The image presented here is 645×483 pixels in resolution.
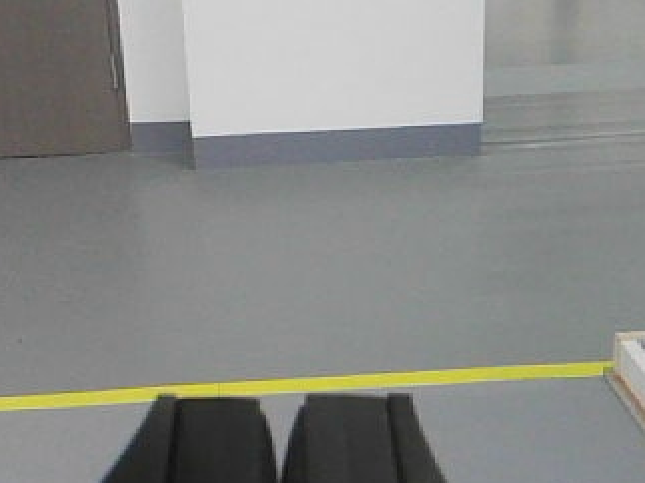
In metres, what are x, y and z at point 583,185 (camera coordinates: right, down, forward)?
(0.782, -0.170, 3.005)

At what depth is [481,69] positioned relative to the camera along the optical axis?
127.50 inches

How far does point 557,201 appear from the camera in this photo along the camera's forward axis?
2880 mm

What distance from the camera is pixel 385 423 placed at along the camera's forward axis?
11.6cm

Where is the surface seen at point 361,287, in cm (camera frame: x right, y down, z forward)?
(9.2, 10.9, 237.1)

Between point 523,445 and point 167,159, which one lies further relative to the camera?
point 167,159

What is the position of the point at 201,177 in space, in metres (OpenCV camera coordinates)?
(-0.394, -0.209, 3.199)

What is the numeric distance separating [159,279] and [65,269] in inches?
10.54

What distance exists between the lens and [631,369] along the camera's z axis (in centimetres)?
186.3

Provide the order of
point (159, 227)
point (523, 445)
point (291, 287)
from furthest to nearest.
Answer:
point (159, 227) > point (291, 287) > point (523, 445)

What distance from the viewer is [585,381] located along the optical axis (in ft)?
6.364

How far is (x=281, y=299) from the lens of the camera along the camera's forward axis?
2.324 meters

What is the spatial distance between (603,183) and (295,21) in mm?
1074

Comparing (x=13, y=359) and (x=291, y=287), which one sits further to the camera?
(x=291, y=287)

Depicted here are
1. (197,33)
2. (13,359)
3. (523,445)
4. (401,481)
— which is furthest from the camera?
(197,33)

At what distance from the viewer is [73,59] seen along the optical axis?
3.357m

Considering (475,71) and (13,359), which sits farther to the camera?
(475,71)

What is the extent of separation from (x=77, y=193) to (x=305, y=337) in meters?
1.252

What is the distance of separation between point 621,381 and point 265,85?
1.670 metres

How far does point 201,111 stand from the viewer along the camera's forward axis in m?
3.218

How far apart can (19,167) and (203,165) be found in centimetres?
64.9

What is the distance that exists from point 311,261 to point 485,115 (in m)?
1.169

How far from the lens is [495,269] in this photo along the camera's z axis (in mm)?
2448
